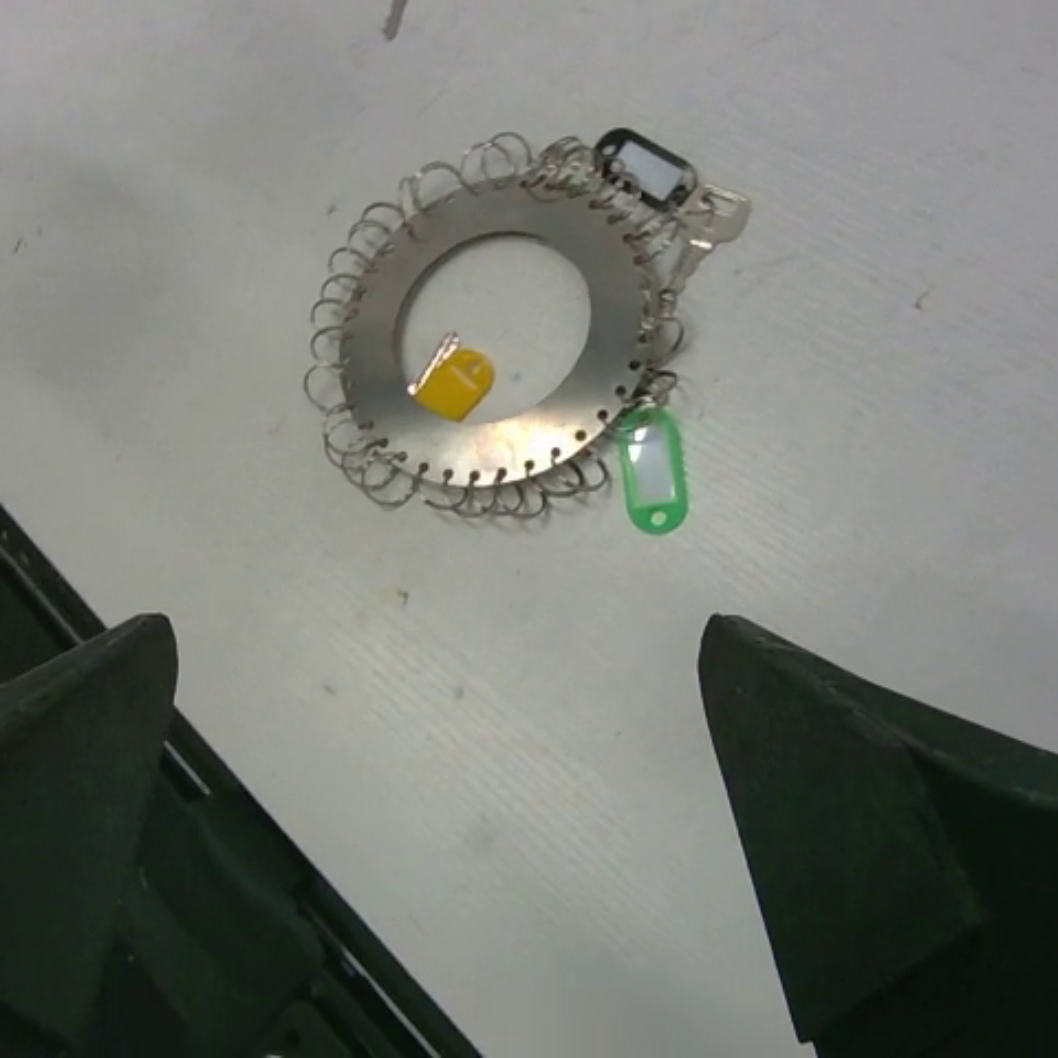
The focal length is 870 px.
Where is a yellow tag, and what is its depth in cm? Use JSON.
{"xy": [459, 375], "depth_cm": 36.4}
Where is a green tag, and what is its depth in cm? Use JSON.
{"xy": [649, 439], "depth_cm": 33.3}
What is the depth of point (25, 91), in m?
0.505
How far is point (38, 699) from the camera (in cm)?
10.2
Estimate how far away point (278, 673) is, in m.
0.371
